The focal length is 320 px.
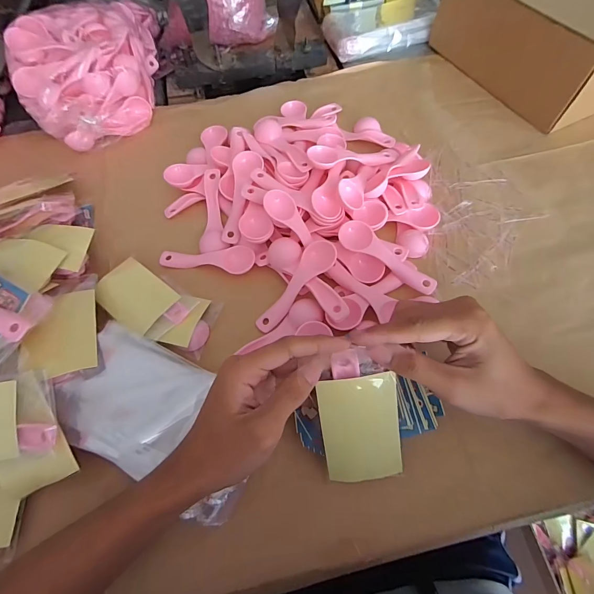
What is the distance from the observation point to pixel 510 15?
39.4 centimetres

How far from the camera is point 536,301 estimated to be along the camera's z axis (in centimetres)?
32.1

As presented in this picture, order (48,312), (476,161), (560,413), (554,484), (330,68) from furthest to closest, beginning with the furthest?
(330,68) → (476,161) → (48,312) → (554,484) → (560,413)

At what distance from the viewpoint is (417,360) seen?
218 millimetres

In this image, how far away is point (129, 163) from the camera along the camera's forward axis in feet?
1.45

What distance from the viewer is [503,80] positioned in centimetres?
43.6

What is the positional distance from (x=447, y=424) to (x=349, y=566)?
13.8 cm

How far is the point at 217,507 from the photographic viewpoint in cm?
25.0

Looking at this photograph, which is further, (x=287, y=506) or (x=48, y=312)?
(x=48, y=312)

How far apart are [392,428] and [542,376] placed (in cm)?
11.4

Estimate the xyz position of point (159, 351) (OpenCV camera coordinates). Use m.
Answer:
(-0.133, 0.053, 0.308)

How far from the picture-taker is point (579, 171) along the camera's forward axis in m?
0.39

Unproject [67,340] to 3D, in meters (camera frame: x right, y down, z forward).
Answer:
(-0.209, 0.039, 0.291)

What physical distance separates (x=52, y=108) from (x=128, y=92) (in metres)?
0.10

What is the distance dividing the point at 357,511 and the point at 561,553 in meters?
0.76

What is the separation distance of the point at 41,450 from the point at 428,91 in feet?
1.99

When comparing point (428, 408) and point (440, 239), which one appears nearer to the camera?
point (428, 408)

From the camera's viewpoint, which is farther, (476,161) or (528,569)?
(528,569)

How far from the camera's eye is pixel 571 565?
2.173 ft

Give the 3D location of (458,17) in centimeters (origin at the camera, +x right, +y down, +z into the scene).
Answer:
(22.8, -39.4, 45.0)

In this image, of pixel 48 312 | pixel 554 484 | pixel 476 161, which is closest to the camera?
pixel 554 484

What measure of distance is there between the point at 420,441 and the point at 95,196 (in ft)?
1.52

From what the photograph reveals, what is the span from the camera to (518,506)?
0.25 meters
